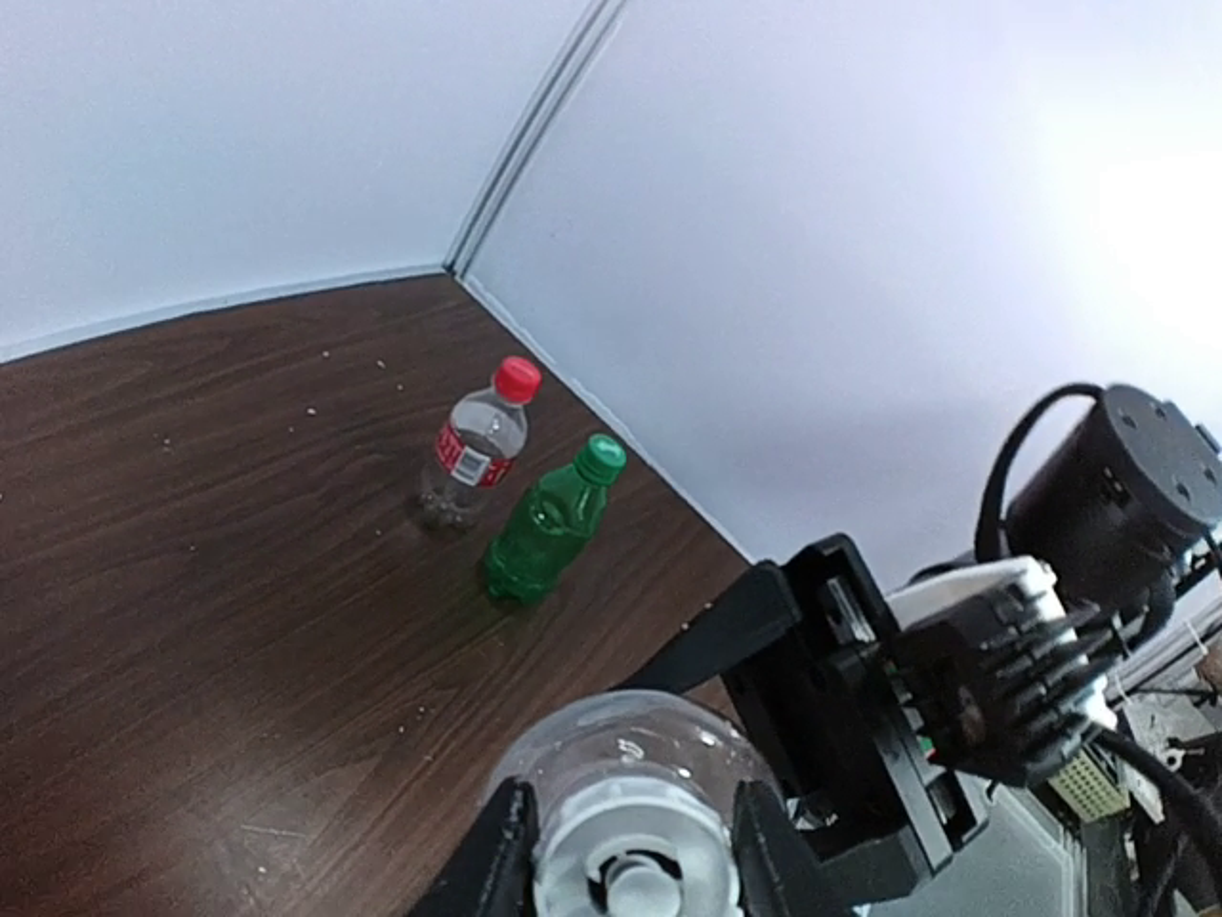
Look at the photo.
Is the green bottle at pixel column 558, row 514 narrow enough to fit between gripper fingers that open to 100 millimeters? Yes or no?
Yes
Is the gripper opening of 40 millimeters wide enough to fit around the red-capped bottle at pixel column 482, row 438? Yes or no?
No
